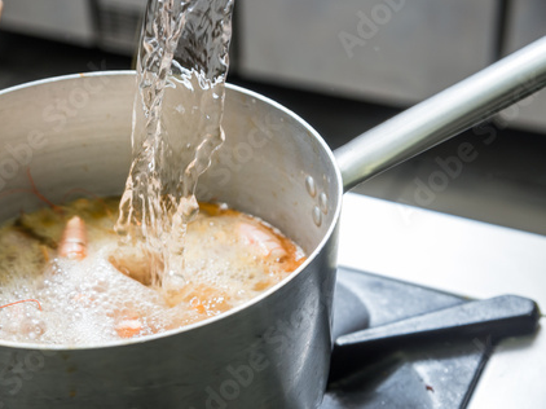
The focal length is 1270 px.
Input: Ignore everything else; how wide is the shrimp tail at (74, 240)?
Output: around 0.6 inches
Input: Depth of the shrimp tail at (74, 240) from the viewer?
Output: around 30.8 inches
